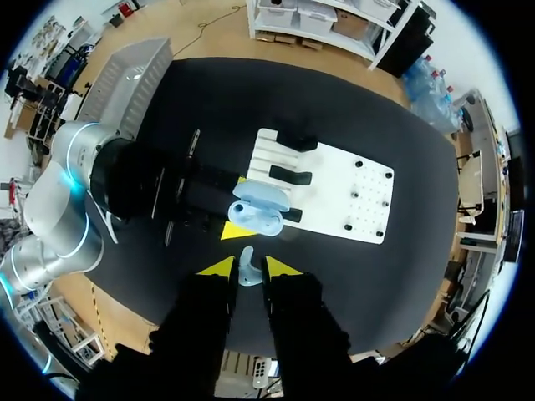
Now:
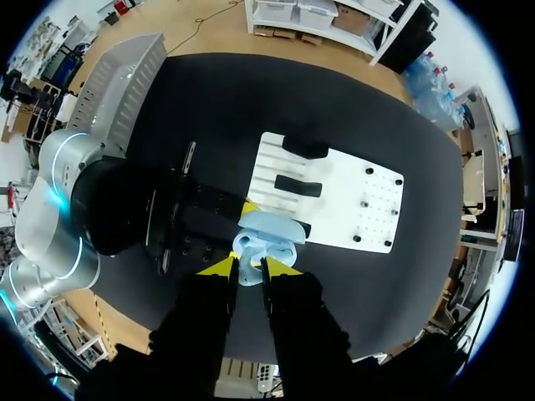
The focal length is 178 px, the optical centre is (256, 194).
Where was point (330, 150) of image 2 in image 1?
[320, 144]
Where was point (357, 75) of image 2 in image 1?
[356, 80]
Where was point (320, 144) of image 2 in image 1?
[312, 139]
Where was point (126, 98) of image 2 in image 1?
[135, 96]
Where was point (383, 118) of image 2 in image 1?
[373, 116]
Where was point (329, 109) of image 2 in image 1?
[321, 108]
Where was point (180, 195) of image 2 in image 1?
[185, 170]
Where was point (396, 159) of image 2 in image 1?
[387, 154]
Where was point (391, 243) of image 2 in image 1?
[383, 234]
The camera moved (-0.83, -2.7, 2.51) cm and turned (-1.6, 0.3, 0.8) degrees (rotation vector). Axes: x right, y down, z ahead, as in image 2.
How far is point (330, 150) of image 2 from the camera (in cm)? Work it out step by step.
Same point in image 1: (320, 144)
Lens distortion: too large to triangulate
Depth by eye ≈ 27.1 cm
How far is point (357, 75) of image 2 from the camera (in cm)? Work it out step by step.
Same point in image 1: (356, 80)
Lens distortion: too large to triangulate
Depth by eye ≈ 102.8 cm
